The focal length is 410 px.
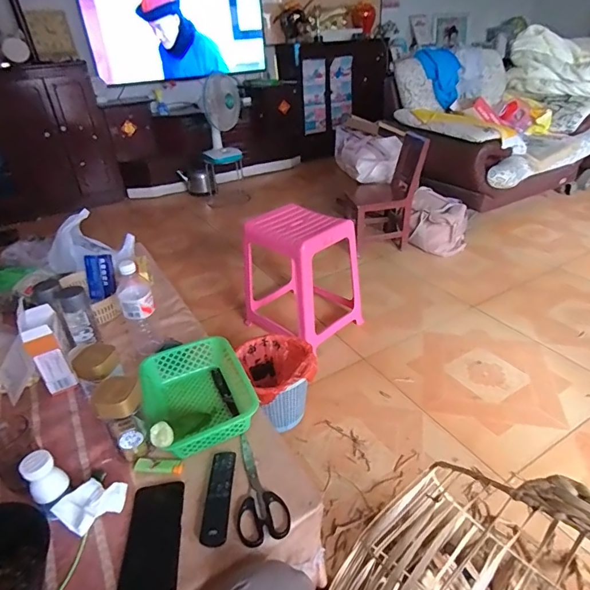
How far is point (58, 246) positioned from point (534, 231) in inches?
89.67

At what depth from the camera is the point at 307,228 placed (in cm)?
144.2

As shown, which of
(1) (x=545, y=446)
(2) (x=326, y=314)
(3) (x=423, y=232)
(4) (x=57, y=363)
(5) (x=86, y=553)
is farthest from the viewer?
(3) (x=423, y=232)

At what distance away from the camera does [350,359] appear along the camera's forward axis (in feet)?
4.896

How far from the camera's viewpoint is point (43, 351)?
2.604ft

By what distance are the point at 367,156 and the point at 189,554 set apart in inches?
80.61

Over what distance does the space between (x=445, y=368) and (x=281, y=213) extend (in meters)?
0.807

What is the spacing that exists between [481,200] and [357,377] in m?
1.345

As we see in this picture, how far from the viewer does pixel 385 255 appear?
6.719 ft

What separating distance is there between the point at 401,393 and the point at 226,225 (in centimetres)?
167.8

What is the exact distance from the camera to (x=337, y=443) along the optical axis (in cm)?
120.6

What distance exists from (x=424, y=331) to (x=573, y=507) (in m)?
1.192

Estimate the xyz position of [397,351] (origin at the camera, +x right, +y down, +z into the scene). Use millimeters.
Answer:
(377, 210, 1516)

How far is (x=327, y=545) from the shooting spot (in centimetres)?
95.8

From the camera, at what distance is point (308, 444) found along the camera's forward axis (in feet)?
3.961

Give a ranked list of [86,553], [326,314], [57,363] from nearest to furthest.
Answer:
[86,553] < [57,363] < [326,314]

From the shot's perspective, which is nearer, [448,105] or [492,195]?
[492,195]

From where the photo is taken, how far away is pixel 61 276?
3.745ft

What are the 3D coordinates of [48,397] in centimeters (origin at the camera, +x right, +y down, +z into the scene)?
(-50.1, 20.8, 83.7)

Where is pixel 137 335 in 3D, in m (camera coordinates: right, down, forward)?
(-0.377, 0.096, 0.983)

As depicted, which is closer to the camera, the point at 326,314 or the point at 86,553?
the point at 86,553

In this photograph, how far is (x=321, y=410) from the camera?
131.8 centimetres

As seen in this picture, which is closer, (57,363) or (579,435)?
(57,363)
